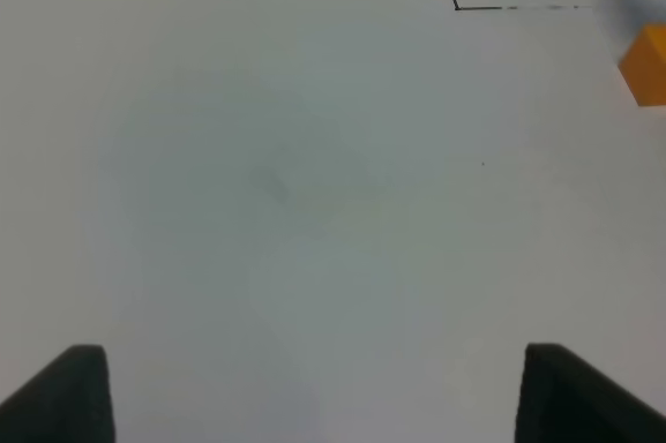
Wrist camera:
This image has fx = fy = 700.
I'd like the distance from the camera to the orange block @ (644, 62). (Unit: millimetres) Roughly is fine.

It's 468 millimeters away.

Exercise: find the lateral displacement from the fingertips to the orange block @ (644, 62). (Unit: millimetres) Roughly is fine.

225 millimeters right, approximately.

